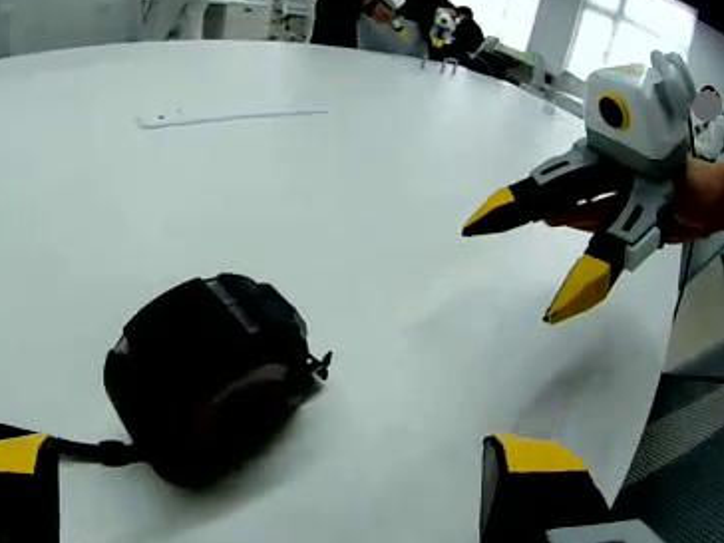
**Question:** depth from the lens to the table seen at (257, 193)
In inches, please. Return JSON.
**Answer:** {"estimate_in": 14.9}

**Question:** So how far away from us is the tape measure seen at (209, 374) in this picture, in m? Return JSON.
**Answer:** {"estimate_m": 0.132}

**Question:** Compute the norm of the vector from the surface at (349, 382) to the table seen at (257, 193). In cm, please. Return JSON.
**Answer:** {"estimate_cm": 21.5}

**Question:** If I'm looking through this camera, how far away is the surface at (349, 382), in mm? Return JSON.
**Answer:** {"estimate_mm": 240}

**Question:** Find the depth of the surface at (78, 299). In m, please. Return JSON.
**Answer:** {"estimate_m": 0.221}

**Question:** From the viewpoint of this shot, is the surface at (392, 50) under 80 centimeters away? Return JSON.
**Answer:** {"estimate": false}

